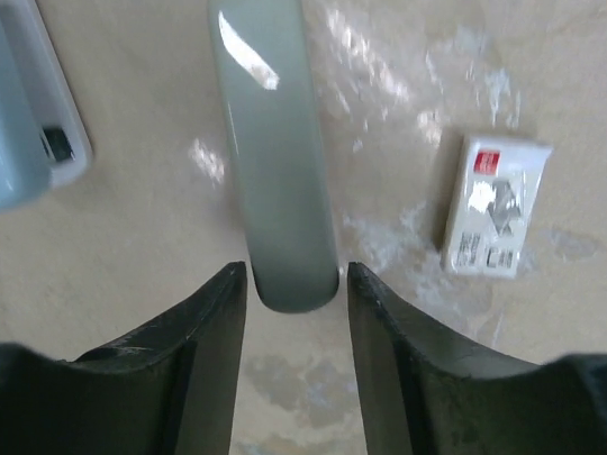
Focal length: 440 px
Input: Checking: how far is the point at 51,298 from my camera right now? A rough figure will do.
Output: Around 197 mm
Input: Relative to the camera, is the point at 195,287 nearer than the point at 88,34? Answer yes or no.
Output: No
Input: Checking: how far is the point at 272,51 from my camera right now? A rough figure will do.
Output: Around 123 mm
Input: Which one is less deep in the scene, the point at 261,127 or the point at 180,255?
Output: The point at 261,127
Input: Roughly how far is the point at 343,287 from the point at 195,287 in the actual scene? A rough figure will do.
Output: Around 66 mm
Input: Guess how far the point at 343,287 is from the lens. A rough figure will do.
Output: Around 199 mm
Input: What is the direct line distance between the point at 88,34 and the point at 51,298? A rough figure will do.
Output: Around 115 mm
